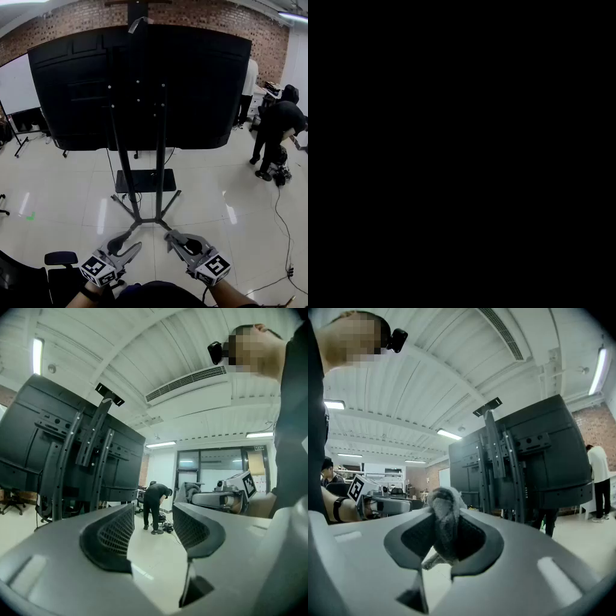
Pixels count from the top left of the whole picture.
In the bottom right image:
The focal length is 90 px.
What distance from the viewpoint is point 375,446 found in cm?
281.5

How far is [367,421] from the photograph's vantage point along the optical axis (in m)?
1.53

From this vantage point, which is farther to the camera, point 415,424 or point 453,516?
point 415,424

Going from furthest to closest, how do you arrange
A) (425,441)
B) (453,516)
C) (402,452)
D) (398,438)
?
1. (402,452)
2. (425,441)
3. (398,438)
4. (453,516)

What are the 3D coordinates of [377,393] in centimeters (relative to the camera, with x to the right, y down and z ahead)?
(-153.0, -134.6, 102.1)

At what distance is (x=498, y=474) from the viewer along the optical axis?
1.918 feet

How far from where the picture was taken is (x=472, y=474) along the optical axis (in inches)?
33.23

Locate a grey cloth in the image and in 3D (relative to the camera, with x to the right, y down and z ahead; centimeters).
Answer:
[447, 518], at (-1.2, 5.1, 7.3)

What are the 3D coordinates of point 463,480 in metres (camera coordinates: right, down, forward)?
(0.017, 0.191, 0.909)

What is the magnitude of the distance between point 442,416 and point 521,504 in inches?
94.19

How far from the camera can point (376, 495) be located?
0.16 metres

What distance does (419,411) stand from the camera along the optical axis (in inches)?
73.19

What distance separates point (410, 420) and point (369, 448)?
3007 mm

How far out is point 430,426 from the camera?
98.42 inches

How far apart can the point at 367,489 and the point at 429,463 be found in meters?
5.00

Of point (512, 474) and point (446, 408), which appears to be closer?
point (512, 474)

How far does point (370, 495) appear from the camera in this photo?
5.43 inches

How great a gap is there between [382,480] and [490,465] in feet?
17.04
